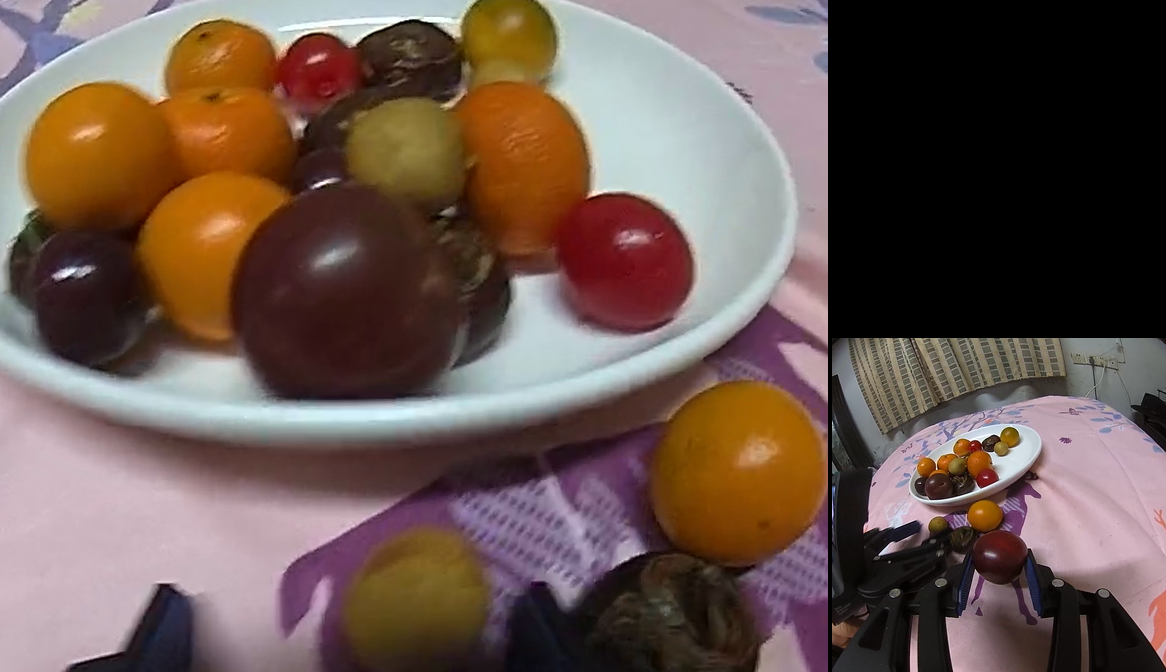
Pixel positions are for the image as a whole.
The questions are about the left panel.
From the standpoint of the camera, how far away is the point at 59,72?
229 mm

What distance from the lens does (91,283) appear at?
0.126 metres

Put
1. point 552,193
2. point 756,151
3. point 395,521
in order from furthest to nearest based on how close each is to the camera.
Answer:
1. point 756,151
2. point 552,193
3. point 395,521

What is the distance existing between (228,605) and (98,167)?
93 millimetres

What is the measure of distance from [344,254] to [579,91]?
181 millimetres

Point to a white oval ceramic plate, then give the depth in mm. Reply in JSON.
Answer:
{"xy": [720, 136], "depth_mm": 205}

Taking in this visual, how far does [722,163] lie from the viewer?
0.655 feet

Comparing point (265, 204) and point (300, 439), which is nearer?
point (300, 439)

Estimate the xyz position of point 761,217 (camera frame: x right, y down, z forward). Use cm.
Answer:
(9.2, -3.4, 16.6)

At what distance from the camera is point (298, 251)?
0.358 feet

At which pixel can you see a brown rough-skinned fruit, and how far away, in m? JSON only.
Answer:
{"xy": [682, 634], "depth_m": 0.102}

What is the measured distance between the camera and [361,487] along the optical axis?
13.7cm

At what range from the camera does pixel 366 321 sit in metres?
0.110

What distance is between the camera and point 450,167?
0.145m

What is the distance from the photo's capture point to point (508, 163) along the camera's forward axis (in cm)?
15.6

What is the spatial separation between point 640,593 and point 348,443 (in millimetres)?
57

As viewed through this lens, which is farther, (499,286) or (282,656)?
(499,286)

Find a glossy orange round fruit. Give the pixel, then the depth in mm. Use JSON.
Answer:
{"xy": [740, 472], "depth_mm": 110}

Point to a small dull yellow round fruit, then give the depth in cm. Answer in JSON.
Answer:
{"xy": [417, 601], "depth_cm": 10.2}

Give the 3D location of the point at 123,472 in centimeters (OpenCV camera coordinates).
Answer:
(-6.1, 2.8, 13.6)
